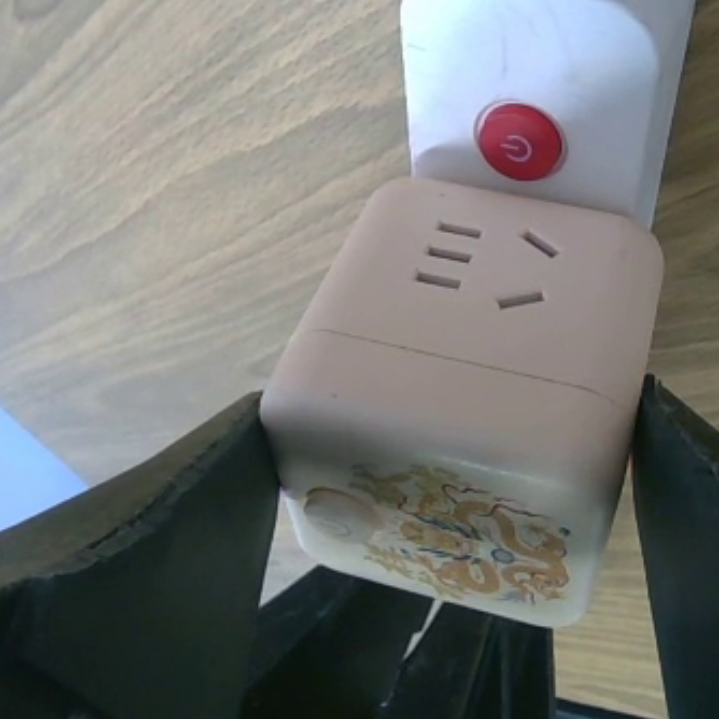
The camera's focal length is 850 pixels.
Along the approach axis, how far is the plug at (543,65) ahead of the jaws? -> That'd be 4.1 cm.
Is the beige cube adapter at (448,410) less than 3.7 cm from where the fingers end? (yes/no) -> Yes
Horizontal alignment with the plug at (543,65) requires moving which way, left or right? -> The plug at (543,65)? right.
